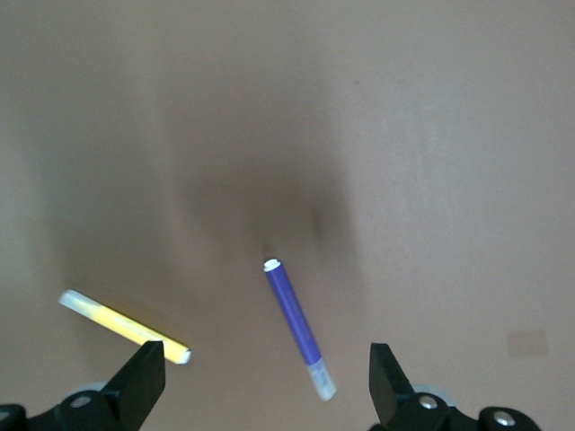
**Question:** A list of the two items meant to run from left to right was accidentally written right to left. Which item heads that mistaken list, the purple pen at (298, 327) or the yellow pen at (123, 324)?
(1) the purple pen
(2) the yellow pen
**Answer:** (1) the purple pen

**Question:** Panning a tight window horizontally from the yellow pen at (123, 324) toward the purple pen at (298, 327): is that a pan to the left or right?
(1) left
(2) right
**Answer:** (2) right

